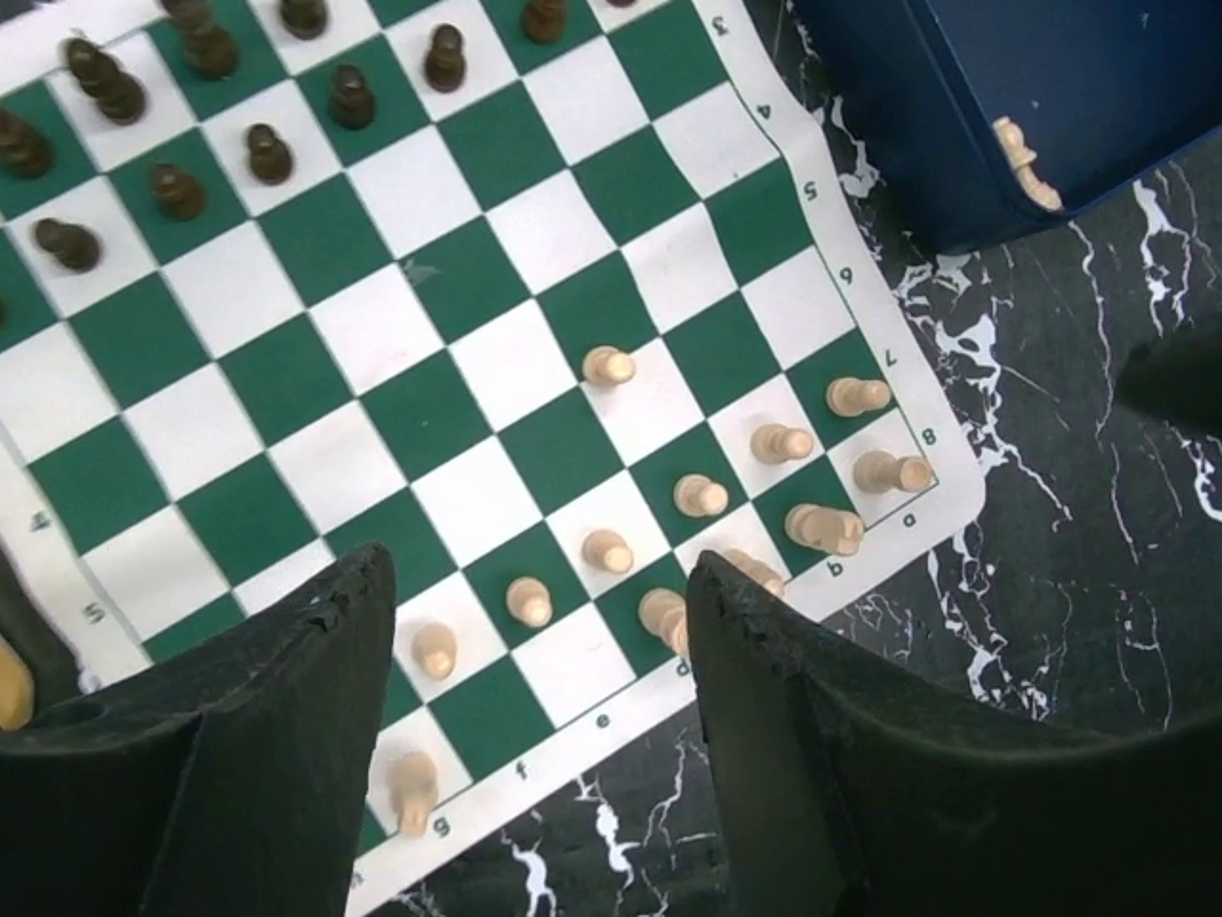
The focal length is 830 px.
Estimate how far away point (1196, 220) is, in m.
0.35
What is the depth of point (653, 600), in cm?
31.4
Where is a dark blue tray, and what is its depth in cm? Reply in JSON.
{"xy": [1114, 75], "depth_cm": 34.3}
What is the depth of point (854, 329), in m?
0.33
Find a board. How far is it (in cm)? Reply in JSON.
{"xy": [247, 402], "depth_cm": 29.5}
